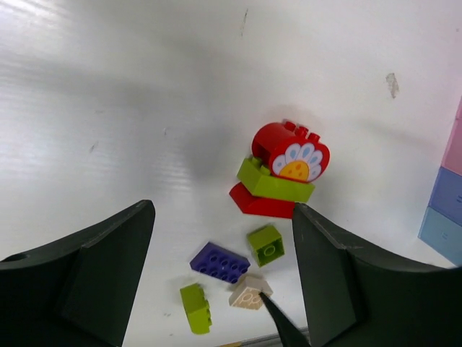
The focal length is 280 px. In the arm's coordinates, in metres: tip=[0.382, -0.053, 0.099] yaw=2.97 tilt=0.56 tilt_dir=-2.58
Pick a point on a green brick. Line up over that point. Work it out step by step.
Green brick: at (262, 184)
Spot straight below the gripper: (177, 147)
Gap right in the image ≈ 0.059 m
Gap up in the image ≈ -0.030 m
Image right, in the arm's axes = (cos(yaw), sin(yaw)) = (cos(2.97), sin(2.97)) = (-0.985, 0.171)
Image up, in the arm's axes = (-sin(yaw), cos(yaw)) = (-0.171, -0.985)
Move = gap right · image right + gap up · image up = 0.059 · (-0.985, 0.171) + (-0.030) · (-0.171, -0.985) = (-0.053, 0.040) m
New position = tip + move = (0.382, -0.053) + (-0.053, 0.040) = (0.329, -0.013) m
Distance to move = √((-0.053)² + 0.040²) = 0.066 m
Lined up before the move (within 0.02 m)? 0.066 ≥ 0.02, so no
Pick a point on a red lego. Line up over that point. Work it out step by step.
Red lego: at (296, 157)
Spot straight below the gripper: (177, 147)
Gap right in the image ≈ 0.088 m
Gap up in the image ≈ -0.011 m
Image right, in the arm's axes = (cos(yaw), sin(yaw)) = (cos(2.97), sin(2.97)) = (-0.985, 0.171)
Image up, in the arm's axes = (-sin(yaw), cos(yaw)) = (-0.171, -0.985)
Move = gap right · image right + gap up · image up = 0.088 · (-0.985, 0.171) + (-0.011) · (-0.171, -0.985) = (-0.085, 0.026) m
New position = tip + move = (0.382, -0.053) + (-0.085, 0.026) = (0.297, -0.027) m
Distance to move = √((-0.085)² + 0.026²) = 0.089 m
Lined up before the move (within 0.02 m)? 0.089 ≥ 0.02, so no
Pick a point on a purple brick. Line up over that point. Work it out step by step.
Purple brick: at (215, 262)
Spot straight below the gripper: (177, 147)
Gap right in the image ≈ 0.025 m
Gap up in the image ≈ -0.128 m
Image right, in the arm's axes = (cos(yaw), sin(yaw)) = (cos(2.97), sin(2.97)) = (-0.985, 0.171)
Image up, in the arm's axes = (-sin(yaw), cos(yaw)) = (-0.171, -0.985)
Move = gap right · image right + gap up · image up = 0.025 · (-0.985, 0.171) + (-0.128) · (-0.171, -0.985) = (-0.003, 0.130) m
New position = tip + move = (0.382, -0.053) + (-0.003, 0.130) = (0.379, 0.077) m
Distance to move = √((-0.003)² + 0.130²) = 0.130 m
Lined up before the move (within 0.02 m)? 0.130 ≥ 0.02, so no
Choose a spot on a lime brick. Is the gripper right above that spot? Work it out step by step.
Lime brick: at (265, 240)
Spot straight below the gripper: (177, 147)
Gap right in the image ≈ 0.077 m
Gap up in the image ≈ -0.110 m
Image right, in the arm's axes = (cos(yaw), sin(yaw)) = (cos(2.97), sin(2.97)) = (-0.985, 0.171)
Image up, in the arm's axes = (-sin(yaw), cos(yaw)) = (-0.171, -0.985)
Move = gap right · image right + gap up · image up = 0.077 · (-0.985, 0.171) + (-0.110) · (-0.171, -0.985) = (-0.057, 0.122) m
New position = tip + move = (0.382, -0.053) + (-0.057, 0.122) = (0.325, 0.069) m
Distance to move = √((-0.057)² + 0.122²) = 0.135 m
Lined up (within 0.02 m)? 0.135 ≥ 0.02, so no
